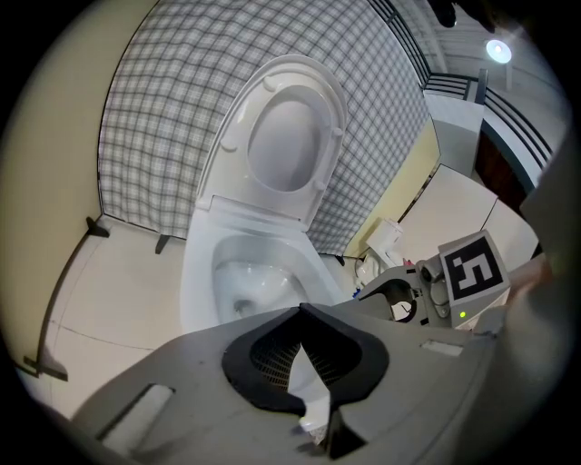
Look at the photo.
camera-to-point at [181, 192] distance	20.8 inches.
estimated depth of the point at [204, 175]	11.4 inches.
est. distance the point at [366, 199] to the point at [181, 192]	48.0 inches.
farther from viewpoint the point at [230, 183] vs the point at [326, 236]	The point at [326, 236].
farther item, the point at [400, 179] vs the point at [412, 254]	The point at [412, 254].
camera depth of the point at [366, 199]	39.7 inches.
